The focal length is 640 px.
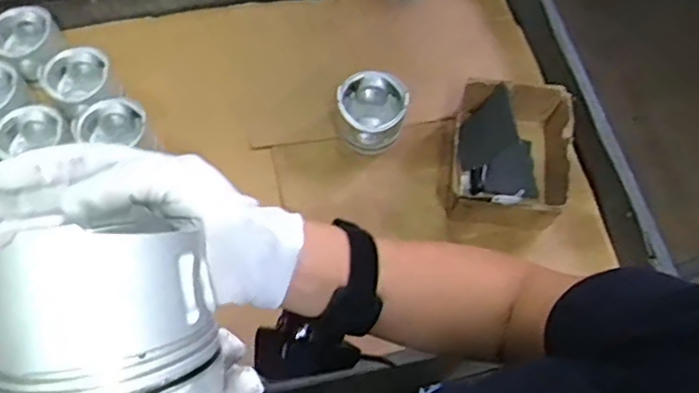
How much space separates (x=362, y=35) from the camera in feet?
3.699

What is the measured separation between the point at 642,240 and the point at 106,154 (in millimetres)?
748

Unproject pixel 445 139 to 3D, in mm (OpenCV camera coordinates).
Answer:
(148, -87, 981)

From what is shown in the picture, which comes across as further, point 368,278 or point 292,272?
point 368,278

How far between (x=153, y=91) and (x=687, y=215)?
3.531 ft

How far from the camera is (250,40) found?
1131mm

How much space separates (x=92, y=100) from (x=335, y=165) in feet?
1.242

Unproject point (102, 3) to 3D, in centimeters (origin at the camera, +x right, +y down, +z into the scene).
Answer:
(-41.0, -32.0, 105.8)

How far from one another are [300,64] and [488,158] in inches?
16.25

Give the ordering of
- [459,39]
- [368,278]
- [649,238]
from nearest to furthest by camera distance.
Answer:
[368,278], [649,238], [459,39]

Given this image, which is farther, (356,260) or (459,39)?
(459,39)

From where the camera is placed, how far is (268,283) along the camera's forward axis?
358mm

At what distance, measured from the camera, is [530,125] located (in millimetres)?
1023

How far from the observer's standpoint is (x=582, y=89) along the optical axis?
966 mm

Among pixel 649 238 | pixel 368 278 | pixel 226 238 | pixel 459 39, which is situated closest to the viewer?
pixel 226 238

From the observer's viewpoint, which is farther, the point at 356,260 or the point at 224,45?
the point at 224,45

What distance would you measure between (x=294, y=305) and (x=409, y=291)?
81 millimetres

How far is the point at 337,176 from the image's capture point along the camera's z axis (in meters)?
1.004

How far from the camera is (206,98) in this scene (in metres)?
1.135

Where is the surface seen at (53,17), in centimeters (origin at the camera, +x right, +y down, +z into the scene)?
(-47.5, -28.7, 101.7)

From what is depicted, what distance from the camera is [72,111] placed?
0.951 metres

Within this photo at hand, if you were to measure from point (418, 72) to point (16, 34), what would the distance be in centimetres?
66.1

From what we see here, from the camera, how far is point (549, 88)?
93.6cm
